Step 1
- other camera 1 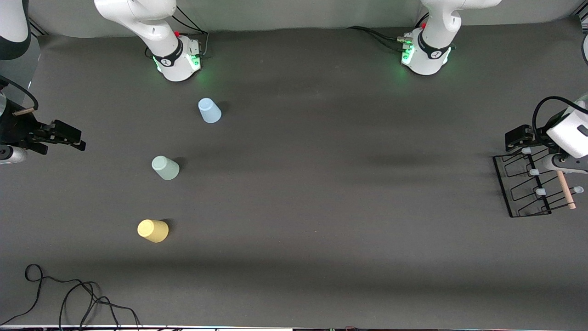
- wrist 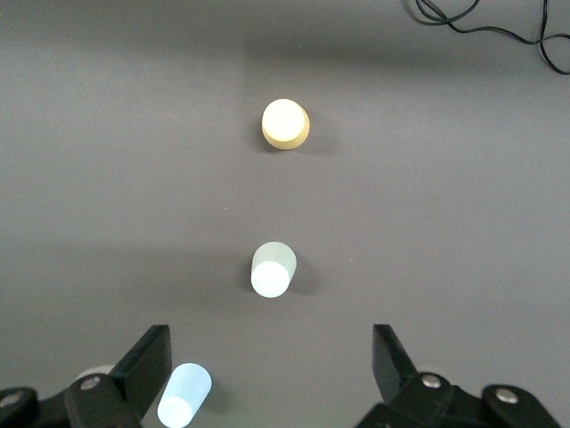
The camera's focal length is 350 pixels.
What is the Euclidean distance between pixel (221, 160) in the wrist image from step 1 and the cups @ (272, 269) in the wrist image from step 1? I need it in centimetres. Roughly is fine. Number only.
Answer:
20
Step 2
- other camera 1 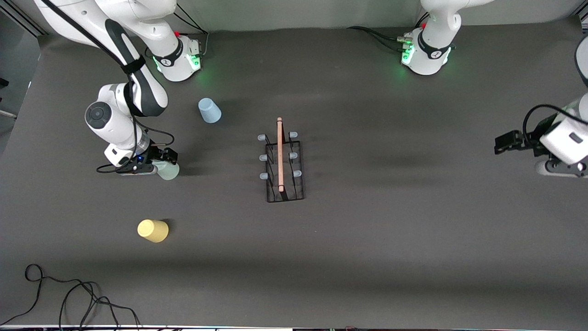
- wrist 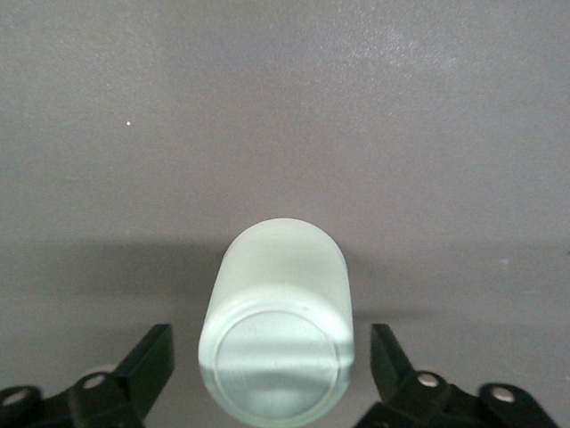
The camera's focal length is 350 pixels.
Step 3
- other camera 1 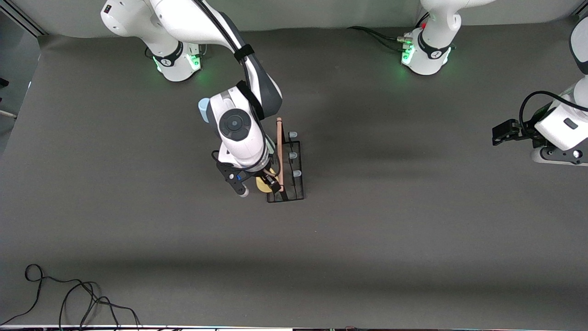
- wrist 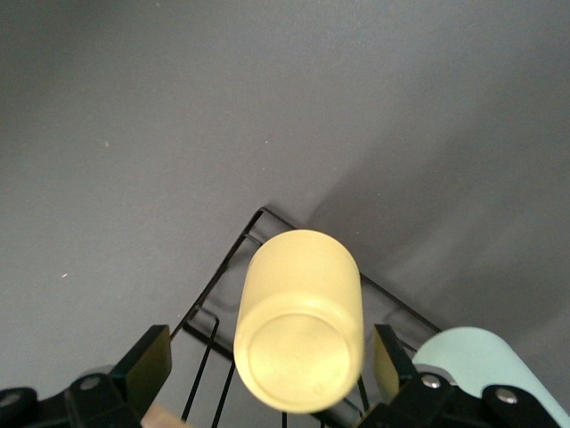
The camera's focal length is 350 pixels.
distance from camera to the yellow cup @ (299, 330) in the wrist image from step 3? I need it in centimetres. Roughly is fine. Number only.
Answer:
15
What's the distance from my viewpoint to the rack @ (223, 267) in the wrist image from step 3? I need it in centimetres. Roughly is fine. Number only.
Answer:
30
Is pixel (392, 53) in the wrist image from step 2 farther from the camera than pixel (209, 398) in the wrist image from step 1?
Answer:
no
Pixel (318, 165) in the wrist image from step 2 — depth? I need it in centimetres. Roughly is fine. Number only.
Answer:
19
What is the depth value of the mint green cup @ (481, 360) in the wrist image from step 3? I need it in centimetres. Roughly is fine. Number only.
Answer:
20
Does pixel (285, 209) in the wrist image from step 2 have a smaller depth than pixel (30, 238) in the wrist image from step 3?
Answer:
yes
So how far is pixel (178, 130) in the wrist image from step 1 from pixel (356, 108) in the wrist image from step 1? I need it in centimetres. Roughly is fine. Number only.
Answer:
29
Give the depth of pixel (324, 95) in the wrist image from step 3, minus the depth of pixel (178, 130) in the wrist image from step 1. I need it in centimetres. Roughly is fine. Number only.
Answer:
-28
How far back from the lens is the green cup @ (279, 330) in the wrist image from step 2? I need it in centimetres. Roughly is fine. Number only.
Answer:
11
